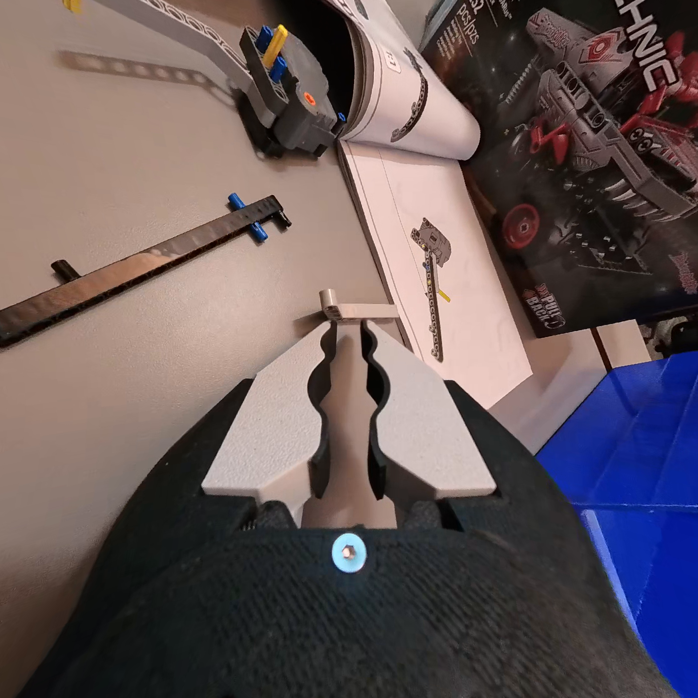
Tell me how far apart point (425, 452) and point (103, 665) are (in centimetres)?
6.3

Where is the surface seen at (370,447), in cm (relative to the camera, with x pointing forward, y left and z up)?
(7.6, -0.6, -2.6)

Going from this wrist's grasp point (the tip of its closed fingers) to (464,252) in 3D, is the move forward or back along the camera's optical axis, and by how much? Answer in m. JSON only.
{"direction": "forward", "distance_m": 0.081}

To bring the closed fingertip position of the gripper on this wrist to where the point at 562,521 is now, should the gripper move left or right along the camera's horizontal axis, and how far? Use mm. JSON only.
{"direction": "right", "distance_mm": 42}

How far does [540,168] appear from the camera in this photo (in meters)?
0.216

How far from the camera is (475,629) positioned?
42 millimetres

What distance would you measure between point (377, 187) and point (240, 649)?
0.701 ft

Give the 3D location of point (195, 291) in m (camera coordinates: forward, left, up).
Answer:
(0.125, 0.066, 0.025)

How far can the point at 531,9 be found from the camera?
0.603 ft

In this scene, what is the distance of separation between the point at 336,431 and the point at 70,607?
0.343 ft

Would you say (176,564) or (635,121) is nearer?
(176,564)

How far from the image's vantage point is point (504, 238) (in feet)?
0.836

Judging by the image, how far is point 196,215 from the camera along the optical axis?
0.131 meters

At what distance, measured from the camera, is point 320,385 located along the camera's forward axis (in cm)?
10.2

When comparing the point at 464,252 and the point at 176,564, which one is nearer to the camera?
the point at 176,564

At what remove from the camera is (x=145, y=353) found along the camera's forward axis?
11.2 centimetres

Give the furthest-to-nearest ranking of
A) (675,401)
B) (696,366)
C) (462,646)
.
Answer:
(696,366) → (675,401) → (462,646)

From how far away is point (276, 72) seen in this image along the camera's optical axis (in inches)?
5.28

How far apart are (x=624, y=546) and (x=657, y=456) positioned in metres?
0.181

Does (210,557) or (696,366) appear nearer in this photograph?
(210,557)

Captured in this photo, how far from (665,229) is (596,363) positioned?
193 millimetres

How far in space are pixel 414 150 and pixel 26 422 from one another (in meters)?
0.251

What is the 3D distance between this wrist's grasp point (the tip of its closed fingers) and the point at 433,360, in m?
0.071

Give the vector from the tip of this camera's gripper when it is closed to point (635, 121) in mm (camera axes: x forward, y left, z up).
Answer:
(22, -170, 121)

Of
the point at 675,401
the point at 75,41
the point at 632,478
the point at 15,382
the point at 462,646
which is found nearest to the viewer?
the point at 462,646

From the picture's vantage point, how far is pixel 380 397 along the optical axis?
100 mm

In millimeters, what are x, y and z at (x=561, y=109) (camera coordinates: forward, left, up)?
(194, -141, 159)
